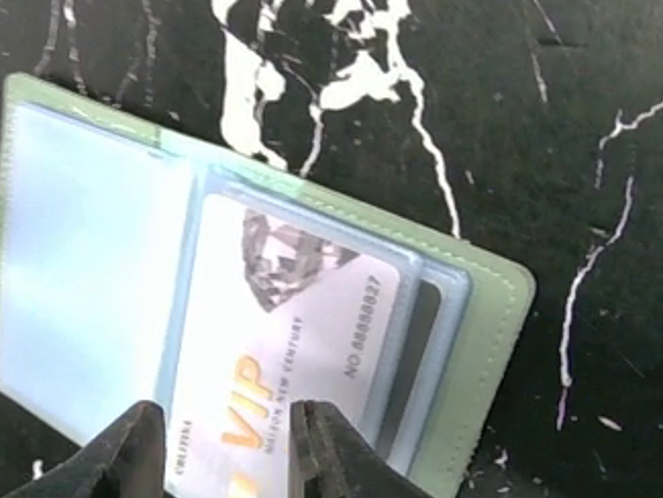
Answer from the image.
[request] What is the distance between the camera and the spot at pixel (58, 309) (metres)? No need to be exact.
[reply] Around 0.23 metres.
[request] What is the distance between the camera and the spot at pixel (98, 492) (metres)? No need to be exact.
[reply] Around 0.09 metres.
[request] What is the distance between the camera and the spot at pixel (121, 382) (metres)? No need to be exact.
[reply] Around 0.22 metres.
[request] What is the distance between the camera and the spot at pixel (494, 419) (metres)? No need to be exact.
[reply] Around 0.18 metres.
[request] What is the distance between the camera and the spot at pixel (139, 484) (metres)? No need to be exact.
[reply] Around 0.11 metres.
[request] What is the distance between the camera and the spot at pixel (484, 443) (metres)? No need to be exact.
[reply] Around 0.18 metres.
